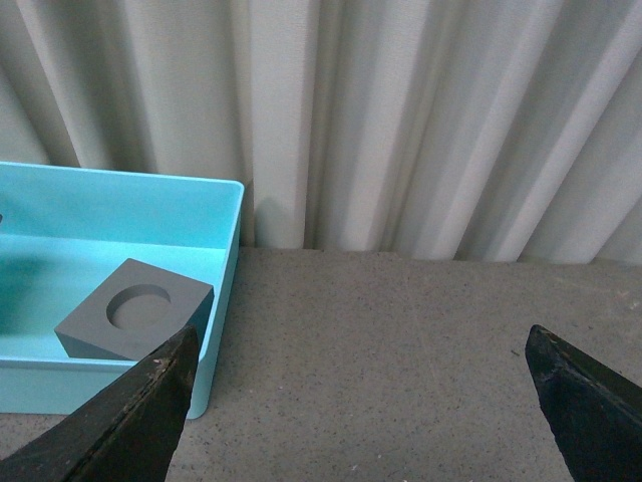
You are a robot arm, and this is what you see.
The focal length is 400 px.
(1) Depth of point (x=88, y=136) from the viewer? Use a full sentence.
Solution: From the lens, point (x=88, y=136) is about 42.7 cm away.
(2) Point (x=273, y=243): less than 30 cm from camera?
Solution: nope
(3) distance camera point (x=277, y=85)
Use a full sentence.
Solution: Seen from the camera, point (x=277, y=85) lies at a depth of 39.8 cm.
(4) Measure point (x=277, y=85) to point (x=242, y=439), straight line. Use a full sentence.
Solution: The real-world distance between point (x=277, y=85) and point (x=242, y=439) is approximately 33.2 cm.
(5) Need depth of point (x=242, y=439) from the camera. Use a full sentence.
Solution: Point (x=242, y=439) has a depth from the camera of 34.1 cm.
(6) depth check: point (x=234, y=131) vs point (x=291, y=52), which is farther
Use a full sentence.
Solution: Of point (x=234, y=131) and point (x=291, y=52), the camera is farther from point (x=234, y=131).
